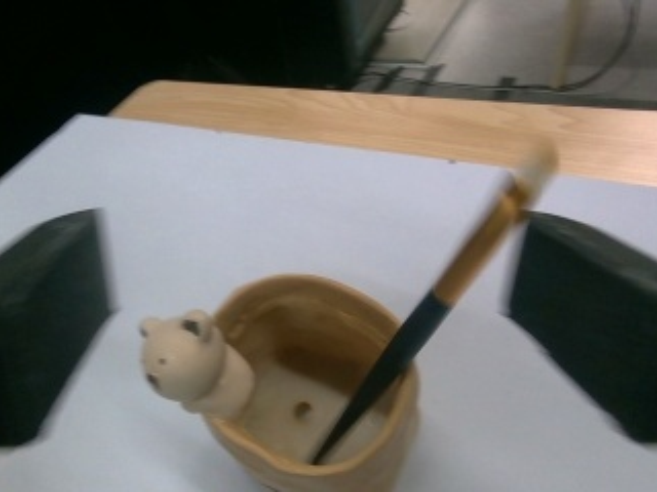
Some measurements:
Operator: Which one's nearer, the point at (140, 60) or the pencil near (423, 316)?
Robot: Looks like the pencil near (423, 316).
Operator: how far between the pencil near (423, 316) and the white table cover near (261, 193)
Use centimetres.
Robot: Looks like 22.1 cm.
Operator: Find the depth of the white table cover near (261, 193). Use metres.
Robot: Its depth is about 0.322 m.
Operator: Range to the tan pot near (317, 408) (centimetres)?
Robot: Looks like 20.5 cm.
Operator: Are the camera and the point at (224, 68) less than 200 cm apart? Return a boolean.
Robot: True
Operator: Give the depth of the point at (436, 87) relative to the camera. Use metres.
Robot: It's roughly 1.601 m from the lens.
